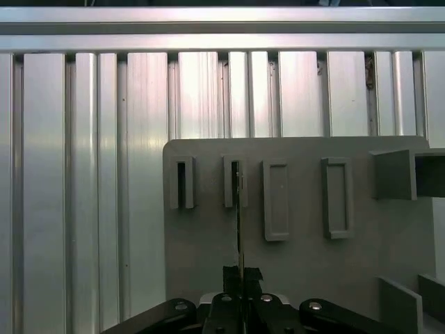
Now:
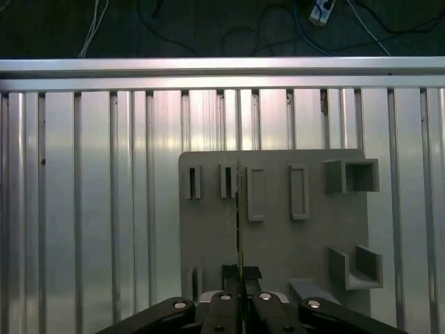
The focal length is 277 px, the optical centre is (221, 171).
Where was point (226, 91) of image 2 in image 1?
[231, 54]
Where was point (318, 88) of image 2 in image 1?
[362, 51]
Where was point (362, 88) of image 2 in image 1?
[424, 51]
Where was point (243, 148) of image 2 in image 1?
[255, 135]
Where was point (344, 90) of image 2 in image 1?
[398, 53]
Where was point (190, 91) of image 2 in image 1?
[181, 54]
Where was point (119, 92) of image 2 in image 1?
[78, 54]
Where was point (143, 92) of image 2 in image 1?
[113, 54]
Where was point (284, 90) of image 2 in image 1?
[313, 54]
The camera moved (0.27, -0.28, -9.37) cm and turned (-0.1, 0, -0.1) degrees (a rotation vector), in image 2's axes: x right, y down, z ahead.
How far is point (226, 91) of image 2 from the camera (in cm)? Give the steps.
Match in image 1: (231, 54)
Lens distortion: small
With the camera's turn undone = (231, 54) rotated by (0.1, 0, 0.1) degrees = (231, 53)
Shift in y = 53 − 91 = -38 px
Pixels from centre = 53 − 171 = -118 px
Depth = (focal length × move down − pixels from centre × move ahead) ÷ shift = (277 × (-0.28) − (-118) × (-9.37)) ÷ (-38) = (-77.56 − 1105.66) ÷ (-38) = -1183.22 ÷ (-38) = 31.1 cm
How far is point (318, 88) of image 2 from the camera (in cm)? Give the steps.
Match in image 1: (362, 51)
Lens distortion: small
With the camera's turn undone = (362, 51) rotated by (0.1, 0, 0.1) degrees = (362, 51)
Shift in x = 362 − 318 = 44 px
Pixels from centre = 362 − 221 = 141 px
Depth = (focal length × move right − pixels from centre × move ahead) ÷ shift = (277 × 0.27 − 141 × (-9.37)) ÷ 44 = (74.79 − (-1321.17)) ÷ 44 = 1395.96 ÷ 44 = 31.7 cm
